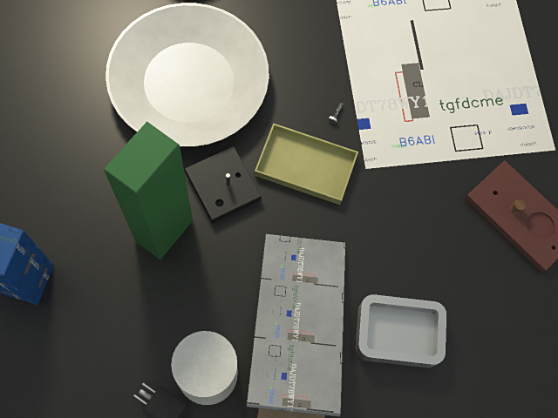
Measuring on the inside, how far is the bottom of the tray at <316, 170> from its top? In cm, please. 1
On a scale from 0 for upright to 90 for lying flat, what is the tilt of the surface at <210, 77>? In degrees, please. 90
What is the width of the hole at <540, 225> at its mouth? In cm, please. 3
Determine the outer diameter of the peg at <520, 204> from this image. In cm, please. 1
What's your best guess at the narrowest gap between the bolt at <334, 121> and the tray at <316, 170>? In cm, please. 3
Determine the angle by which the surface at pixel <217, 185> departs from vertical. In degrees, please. 90
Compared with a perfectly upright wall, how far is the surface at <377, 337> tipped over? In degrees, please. 90
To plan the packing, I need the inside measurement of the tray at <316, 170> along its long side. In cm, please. 9
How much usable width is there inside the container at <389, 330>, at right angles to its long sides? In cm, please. 5
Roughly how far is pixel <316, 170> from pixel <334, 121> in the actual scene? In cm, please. 6
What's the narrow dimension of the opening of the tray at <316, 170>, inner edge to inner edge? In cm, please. 6
